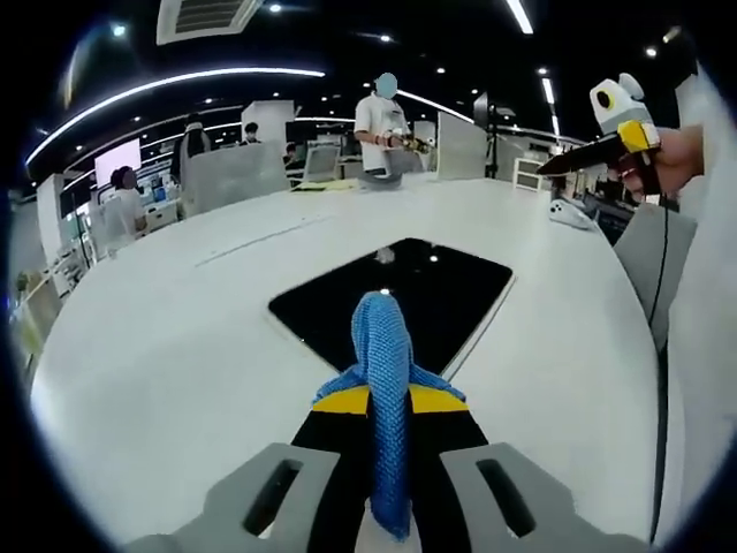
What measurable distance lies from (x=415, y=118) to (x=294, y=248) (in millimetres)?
6641

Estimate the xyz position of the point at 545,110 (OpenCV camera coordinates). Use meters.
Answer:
(3.929, -4.151, 3.768)

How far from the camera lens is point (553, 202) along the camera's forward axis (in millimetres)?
548

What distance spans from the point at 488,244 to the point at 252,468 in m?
0.380

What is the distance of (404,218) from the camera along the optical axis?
46.9cm

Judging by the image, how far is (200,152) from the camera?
57.64 inches

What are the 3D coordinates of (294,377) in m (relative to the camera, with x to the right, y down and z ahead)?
(-0.058, 0.063, 0.144)

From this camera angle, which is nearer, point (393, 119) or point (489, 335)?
point (489, 335)

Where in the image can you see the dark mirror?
(403, 288)

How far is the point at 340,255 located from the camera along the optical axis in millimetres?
311

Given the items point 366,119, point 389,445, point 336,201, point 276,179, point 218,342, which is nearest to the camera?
point 389,445

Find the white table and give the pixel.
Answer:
(173, 334)

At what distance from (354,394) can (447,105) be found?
6888 millimetres

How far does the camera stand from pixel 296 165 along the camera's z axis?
3.394 meters

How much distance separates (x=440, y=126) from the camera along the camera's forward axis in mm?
980

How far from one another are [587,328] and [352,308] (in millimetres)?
228

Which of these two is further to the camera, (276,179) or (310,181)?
(310,181)

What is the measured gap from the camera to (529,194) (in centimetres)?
100.6

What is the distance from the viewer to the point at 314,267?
0.921 feet
